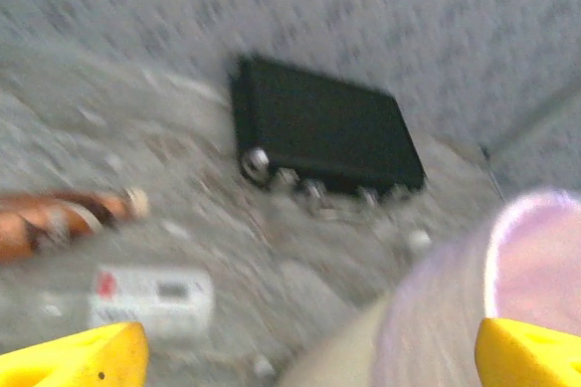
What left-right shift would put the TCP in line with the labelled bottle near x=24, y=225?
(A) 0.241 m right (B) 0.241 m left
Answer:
(B) 0.241 m left
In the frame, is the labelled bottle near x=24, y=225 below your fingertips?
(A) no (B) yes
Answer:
(A) no
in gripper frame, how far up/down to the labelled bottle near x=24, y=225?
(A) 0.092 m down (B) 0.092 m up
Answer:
(A) 0.092 m down
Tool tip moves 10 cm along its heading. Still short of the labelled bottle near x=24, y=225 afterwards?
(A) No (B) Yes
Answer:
(B) Yes
